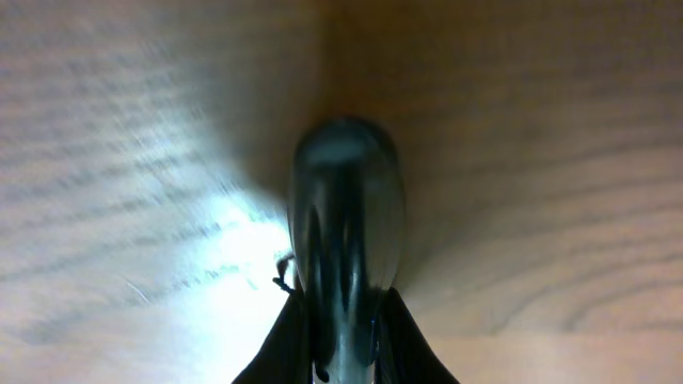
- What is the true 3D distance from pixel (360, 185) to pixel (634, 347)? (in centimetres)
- Around 11.3 centimetres
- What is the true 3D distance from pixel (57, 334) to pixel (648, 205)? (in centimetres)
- Around 16.8 centimetres
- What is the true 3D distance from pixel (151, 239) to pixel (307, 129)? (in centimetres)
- Around 5.0 centimetres
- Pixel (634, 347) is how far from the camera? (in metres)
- Around 0.112 metres
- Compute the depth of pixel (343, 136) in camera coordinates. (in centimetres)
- Around 7.1 centimetres
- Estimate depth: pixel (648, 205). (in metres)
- Around 0.084 metres
